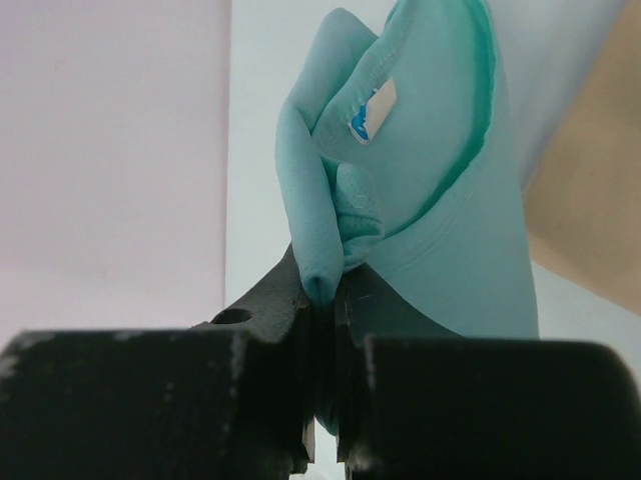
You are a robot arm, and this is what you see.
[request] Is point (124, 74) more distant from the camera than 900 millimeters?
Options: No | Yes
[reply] No
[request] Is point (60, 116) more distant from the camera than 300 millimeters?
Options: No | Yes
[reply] Yes
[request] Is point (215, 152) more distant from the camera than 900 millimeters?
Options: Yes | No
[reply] No
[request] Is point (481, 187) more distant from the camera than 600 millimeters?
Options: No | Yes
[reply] No
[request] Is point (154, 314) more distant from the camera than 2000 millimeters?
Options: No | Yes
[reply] No
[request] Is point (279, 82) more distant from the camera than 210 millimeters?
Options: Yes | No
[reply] Yes
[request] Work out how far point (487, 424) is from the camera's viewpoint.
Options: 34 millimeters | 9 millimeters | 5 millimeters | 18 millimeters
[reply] 34 millimeters
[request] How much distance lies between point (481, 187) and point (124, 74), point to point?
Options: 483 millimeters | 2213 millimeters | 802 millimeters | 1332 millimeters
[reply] 483 millimeters
